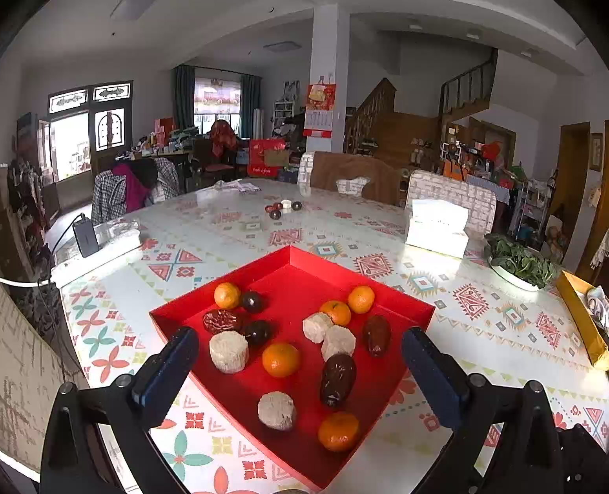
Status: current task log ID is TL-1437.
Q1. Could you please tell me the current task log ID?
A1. The current task log ID is TL-1437.

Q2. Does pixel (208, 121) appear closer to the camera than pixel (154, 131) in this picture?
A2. no

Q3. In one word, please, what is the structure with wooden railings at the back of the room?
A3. Staircase

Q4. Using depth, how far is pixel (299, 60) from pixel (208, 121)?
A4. approx. 2.80 m

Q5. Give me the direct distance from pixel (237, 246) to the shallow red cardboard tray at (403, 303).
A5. approx. 0.30 m

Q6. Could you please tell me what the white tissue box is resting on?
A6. The white tissue box is resting on the table with the patterned cover.

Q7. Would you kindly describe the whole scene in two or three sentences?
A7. A large table with a colourful patterned cover fills the foreground, holding a red tray of small orange fruits, dark oval items and pale round pieces, with black gripper fingers at the lower edge. Behind it is a spacious, rather cluttered home interior with chairs, a window with dark green curtains and an open door on the left. A staircase rises at the back, near a white pillar with a red calendar hanging on it.

